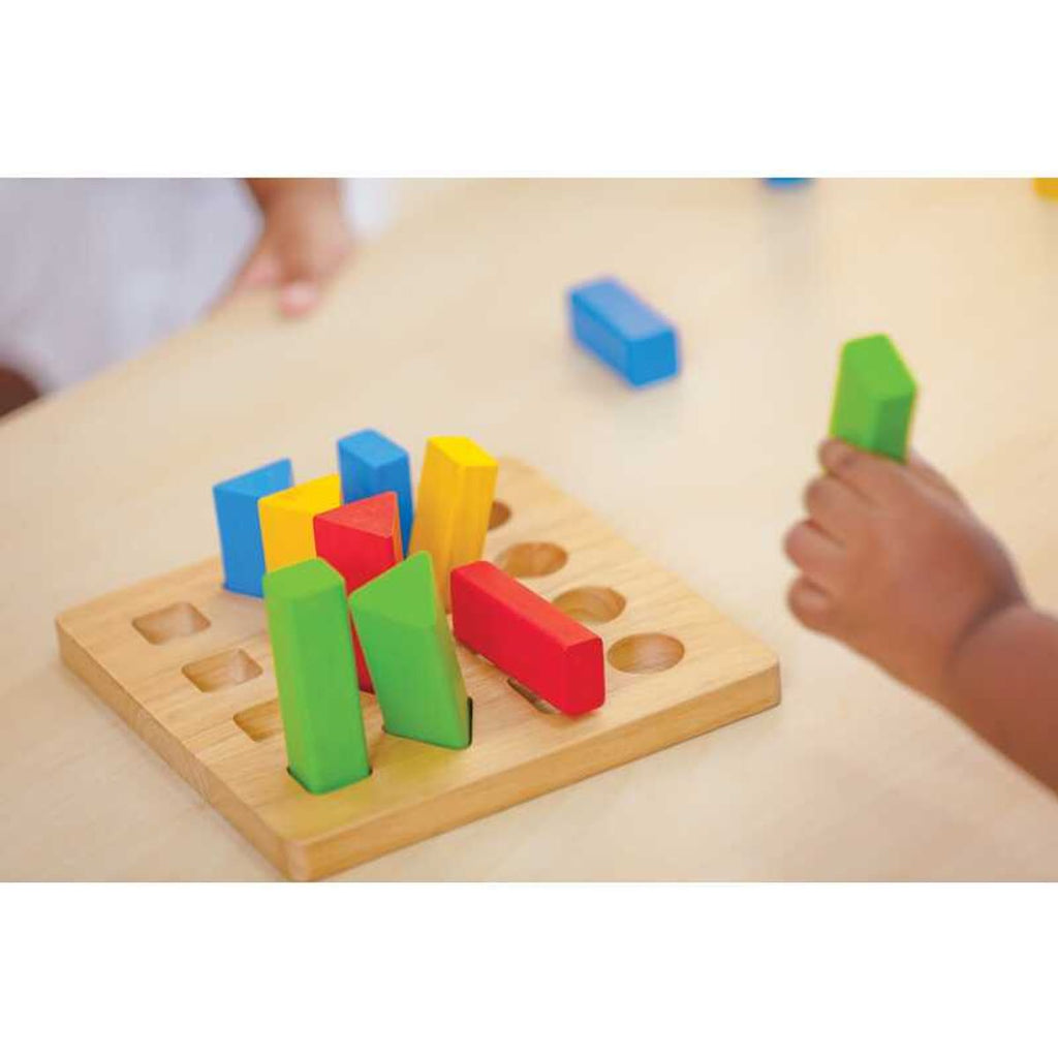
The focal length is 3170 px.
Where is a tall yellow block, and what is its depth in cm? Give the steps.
Location: (453, 504)
Opposite edges: (444, 607), (461, 437)
Apparent span = √((461 − 444)² + (607 − 437)²) = 171 px
Physical span ≈ 6.0 cm
Depth = focal length × physical span ÷ apparent span = 3170 × 6.0 ÷ 171 = 111.2 cm
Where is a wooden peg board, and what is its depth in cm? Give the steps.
Location: (415, 787)
Opposite edges: (125, 718), (770, 655)
Apparent span = √((770 − 125)² + (718 − 655)²) = 648 px
Physical span ≈ 22.1 cm
Depth = focal length × physical span ÷ apparent span = 3170 × 22.1 ÷ 648 = 108.1 cm
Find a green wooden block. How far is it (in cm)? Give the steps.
Location: (316, 675)
Opposite edges: (300, 563), (334, 789)
Apparent span = √((334 − 300)² + (789 − 563)²) = 229 px
Physical span ≈ 7.4 cm
Depth = focal length × physical span ÷ apparent span = 3170 × 7.4 ÷ 229 = 102.4 cm
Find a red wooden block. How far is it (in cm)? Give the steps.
Location: (361, 549)
Opposite edges: (361, 500), (361, 689)
Apparent span = 689 − 500 = 189 px
Physical span ≈ 6.4 cm
Depth = focal length × physical span ÷ apparent span = 3170 × 6.4 ÷ 189 = 107.3 cm
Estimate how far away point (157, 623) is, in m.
1.147
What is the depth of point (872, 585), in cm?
99.0
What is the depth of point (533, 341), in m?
1.361
